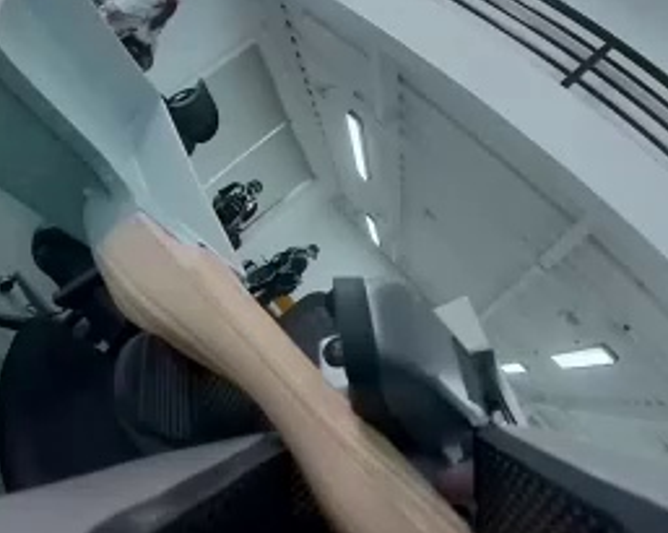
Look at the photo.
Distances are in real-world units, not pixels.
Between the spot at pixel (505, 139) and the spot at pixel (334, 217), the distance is 3.6 m.
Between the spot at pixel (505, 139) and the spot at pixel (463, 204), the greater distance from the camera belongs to the spot at pixel (463, 204).
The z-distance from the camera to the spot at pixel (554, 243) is 2.7 m.
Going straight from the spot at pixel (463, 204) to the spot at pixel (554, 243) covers 1.0 m.
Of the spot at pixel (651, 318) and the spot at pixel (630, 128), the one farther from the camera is the spot at pixel (651, 318).
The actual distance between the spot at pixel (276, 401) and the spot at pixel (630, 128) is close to 2.9 m.
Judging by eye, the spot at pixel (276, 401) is 0.1 m from the camera.
